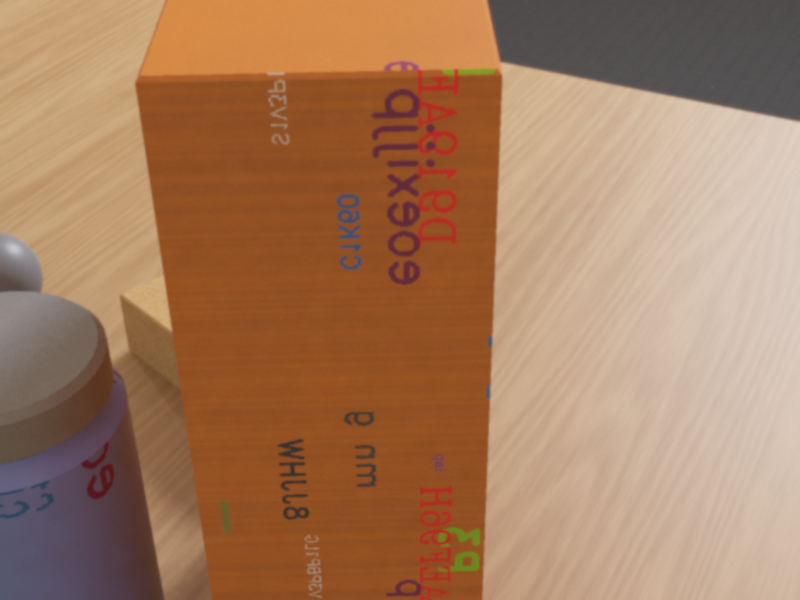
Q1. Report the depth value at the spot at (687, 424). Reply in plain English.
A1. In camera coordinates, the spot at (687, 424) has a depth of 46.0 cm.

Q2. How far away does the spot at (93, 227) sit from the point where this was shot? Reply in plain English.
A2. The depth of the spot at (93, 227) is 58.2 cm.

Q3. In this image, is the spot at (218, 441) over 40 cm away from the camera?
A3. Nope

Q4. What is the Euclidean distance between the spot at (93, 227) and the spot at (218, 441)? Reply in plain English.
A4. Between the spot at (93, 227) and the spot at (218, 441), the distance is 38.1 cm.

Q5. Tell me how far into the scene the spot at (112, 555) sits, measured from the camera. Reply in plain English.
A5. By my estimate, the spot at (112, 555) is 31.7 cm from the camera.

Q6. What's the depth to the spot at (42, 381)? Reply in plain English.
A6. The photo places the spot at (42, 381) at a depth of 28.9 cm.

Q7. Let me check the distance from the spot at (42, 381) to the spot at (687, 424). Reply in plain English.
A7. distance from the spot at (42, 381) to the spot at (687, 424) is roughly 26.0 cm

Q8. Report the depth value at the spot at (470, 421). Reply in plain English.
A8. The depth of the spot at (470, 421) is 22.2 cm.

